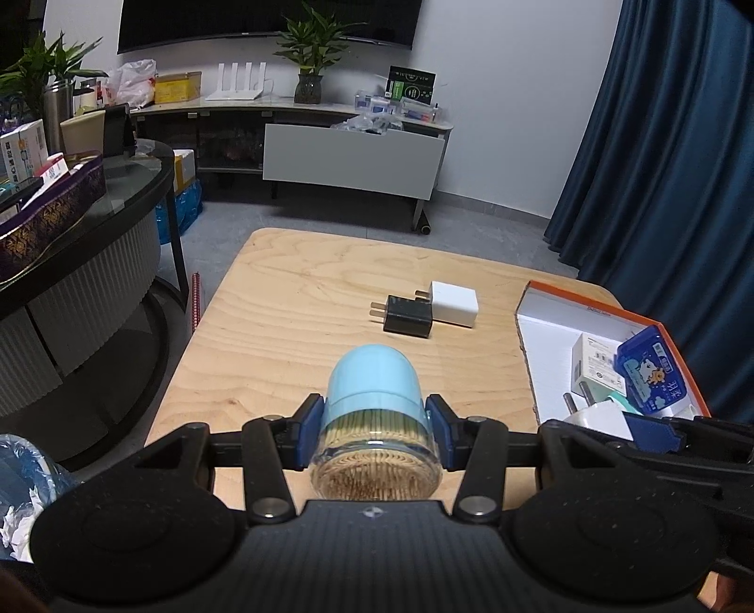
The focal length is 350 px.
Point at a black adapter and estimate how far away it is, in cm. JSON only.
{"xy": [408, 315], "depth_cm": 32.3}
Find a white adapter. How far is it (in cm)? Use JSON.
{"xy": [454, 304], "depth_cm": 34.2}
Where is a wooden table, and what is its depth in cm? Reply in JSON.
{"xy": [292, 330], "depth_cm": 31.0}
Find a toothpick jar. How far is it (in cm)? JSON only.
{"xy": [375, 415], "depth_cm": 11.8}
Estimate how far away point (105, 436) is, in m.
0.483
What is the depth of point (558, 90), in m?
1.188
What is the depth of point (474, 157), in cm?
147.1
